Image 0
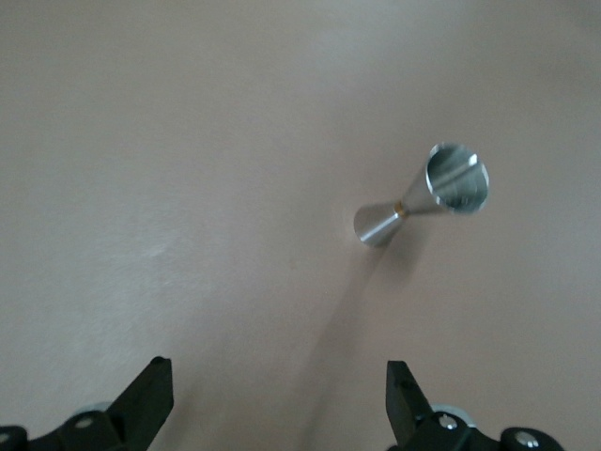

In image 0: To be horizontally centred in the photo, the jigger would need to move left.
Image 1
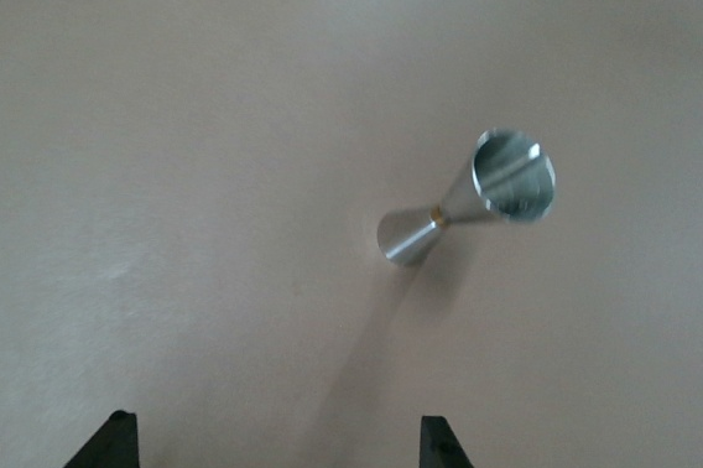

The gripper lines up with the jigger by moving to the right.
